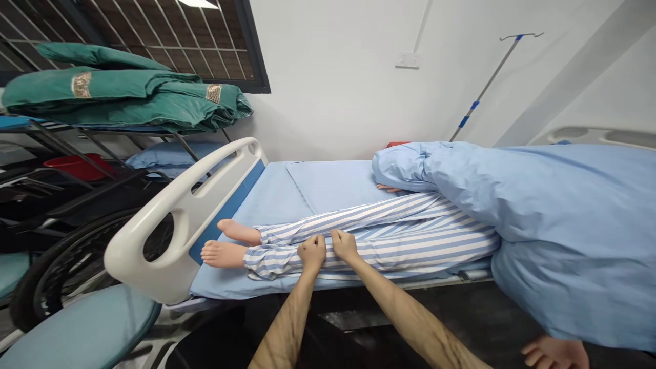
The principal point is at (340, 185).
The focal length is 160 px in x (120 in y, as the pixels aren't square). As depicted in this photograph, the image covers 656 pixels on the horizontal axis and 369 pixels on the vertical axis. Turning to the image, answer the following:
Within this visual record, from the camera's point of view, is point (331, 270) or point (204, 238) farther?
point (204, 238)

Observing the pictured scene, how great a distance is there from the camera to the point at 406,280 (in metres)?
0.520

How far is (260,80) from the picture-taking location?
3.612 feet

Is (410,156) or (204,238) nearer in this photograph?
(204,238)

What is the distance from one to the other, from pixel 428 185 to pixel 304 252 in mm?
593

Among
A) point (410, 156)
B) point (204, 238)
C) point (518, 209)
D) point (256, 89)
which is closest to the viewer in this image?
point (518, 209)

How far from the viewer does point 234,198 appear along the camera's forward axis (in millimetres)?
682

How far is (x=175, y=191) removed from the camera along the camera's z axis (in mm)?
421

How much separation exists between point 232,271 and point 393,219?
55.9cm

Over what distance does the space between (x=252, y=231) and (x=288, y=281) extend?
0.706ft

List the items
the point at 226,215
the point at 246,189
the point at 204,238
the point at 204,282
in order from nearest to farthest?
the point at 204,282, the point at 204,238, the point at 226,215, the point at 246,189

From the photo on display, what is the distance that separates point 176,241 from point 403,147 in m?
0.921

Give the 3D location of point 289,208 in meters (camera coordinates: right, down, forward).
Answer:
(-0.226, 0.138, 0.709)

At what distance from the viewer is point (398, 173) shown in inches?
28.48

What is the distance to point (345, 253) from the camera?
39.9 cm

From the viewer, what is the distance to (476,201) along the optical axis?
1.537 feet

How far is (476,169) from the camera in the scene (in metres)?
0.493

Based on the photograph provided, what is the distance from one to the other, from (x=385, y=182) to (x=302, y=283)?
65.0cm

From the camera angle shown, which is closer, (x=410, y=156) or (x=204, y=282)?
(x=204, y=282)

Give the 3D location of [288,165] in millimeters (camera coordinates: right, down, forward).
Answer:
(-340, -173, 1045)

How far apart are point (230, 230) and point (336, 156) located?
4.307 ft

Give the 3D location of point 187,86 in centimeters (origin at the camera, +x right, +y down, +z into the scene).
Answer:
(-79.8, -67.7, 83.0)

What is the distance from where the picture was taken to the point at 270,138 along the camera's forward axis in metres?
1.448
